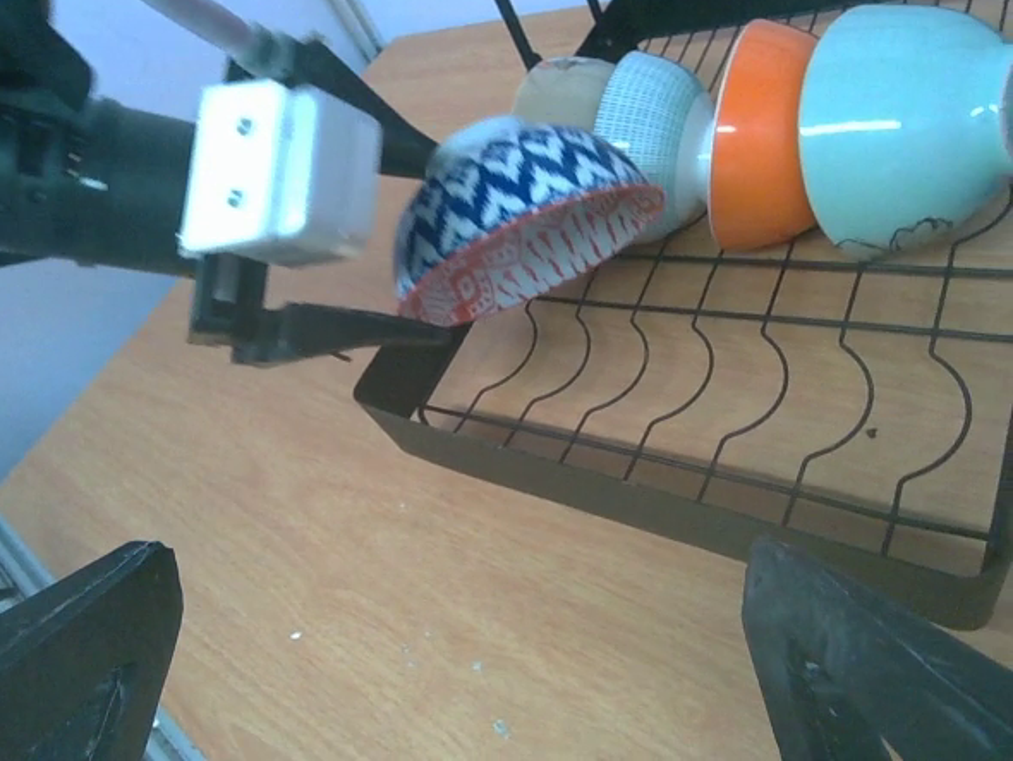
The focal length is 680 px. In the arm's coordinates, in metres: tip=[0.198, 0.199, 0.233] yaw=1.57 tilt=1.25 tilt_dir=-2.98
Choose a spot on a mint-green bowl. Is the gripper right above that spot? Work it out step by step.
Mint-green bowl: at (912, 126)
Spot straight below the gripper: below the image
Error right in the image ≈ 0.141 m
Error up in the image ≈ 0.205 m
Image right, in the arm's axes = (cos(yaw), sin(yaw)) = (cos(1.57), sin(1.57)) = (0.001, 1.000)
Image up, in the arm's axes = (-sin(yaw), cos(yaw)) = (-1.000, 0.001)
Move = error right × image right + error up × image up = 0.141 × (0.001, 1.000) + 0.205 × (-1.000, 0.001) = (-0.205, 0.141) m
Goal = tip + move = (0.198, 0.199) + (-0.205, 0.141) = (-0.007, 0.340) m
Distance to move = √((-0.205)² + 0.141²) = 0.249 m
Lined up (within 0.02 m)? 0.249 ≥ 0.02, so no
